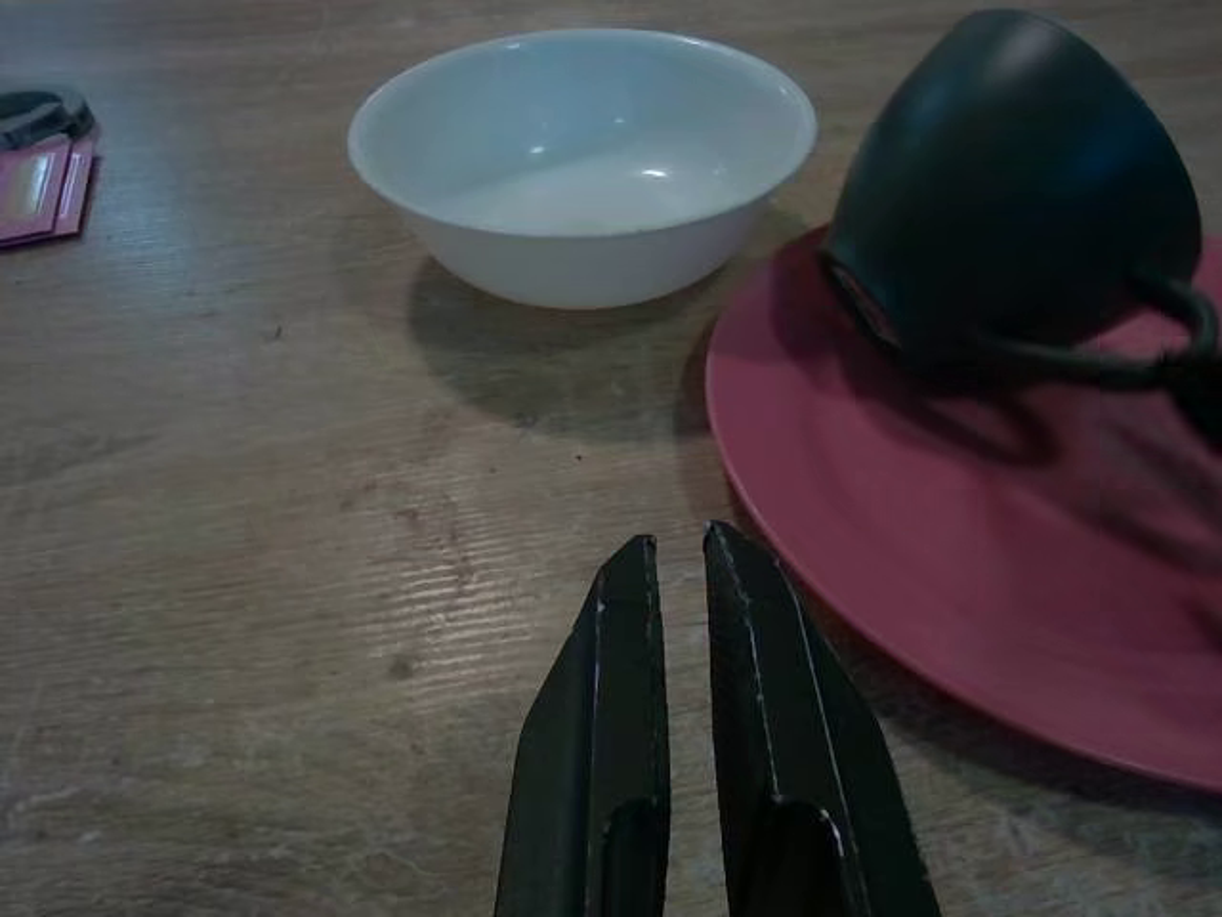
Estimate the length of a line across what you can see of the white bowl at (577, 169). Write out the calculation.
Physical size ≈ 13.0 cm
Endpoints: (356, 169), (795, 169)
Apparent size = 795 - 356 = 439 px
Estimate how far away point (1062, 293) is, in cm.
18.7
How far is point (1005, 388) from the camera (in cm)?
22.4
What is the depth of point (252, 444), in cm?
22.3
